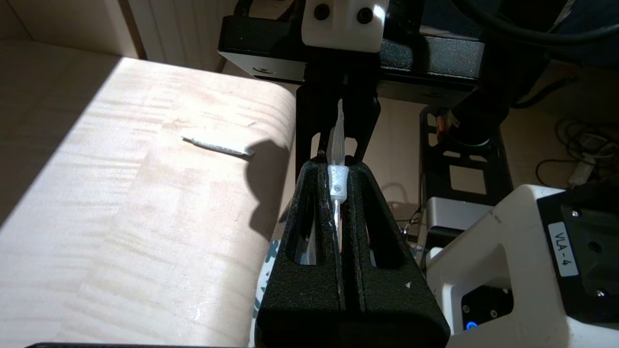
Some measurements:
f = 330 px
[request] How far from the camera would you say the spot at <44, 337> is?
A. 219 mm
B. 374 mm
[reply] A
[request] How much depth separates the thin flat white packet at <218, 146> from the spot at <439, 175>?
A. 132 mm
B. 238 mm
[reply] B
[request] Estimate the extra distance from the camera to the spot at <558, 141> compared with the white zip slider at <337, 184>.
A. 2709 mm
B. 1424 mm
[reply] B
